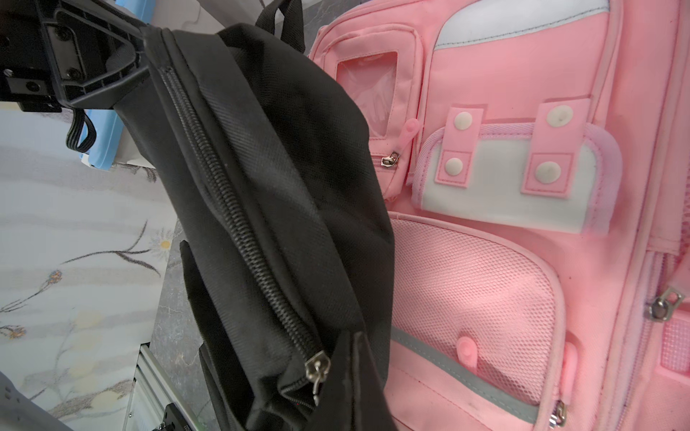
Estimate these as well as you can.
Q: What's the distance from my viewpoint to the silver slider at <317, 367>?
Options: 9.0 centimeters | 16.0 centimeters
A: 9.0 centimeters
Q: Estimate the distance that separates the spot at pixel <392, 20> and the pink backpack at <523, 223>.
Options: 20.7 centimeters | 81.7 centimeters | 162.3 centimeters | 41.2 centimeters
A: 20.7 centimeters
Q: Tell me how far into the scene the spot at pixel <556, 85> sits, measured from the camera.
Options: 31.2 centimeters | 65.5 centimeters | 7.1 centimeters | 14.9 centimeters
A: 14.9 centimeters
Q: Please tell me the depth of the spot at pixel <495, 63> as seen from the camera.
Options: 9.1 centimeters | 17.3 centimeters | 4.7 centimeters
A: 17.3 centimeters
